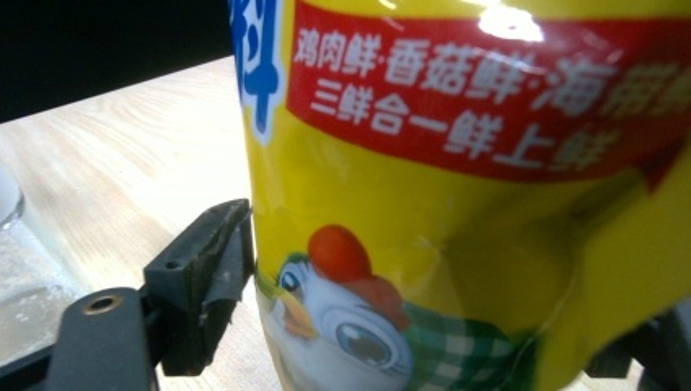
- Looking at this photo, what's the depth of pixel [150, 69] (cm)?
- 58.0 centimetres.
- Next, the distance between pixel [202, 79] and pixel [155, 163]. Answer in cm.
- It comes to 24.0 centimetres.
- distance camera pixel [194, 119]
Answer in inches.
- Close to 14.4 inches.
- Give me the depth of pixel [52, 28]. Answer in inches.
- Its depth is about 18.4 inches.
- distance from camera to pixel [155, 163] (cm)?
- Pixel [155, 163] sits about 29.4 centimetres away.
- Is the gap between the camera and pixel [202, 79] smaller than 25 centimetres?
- No.
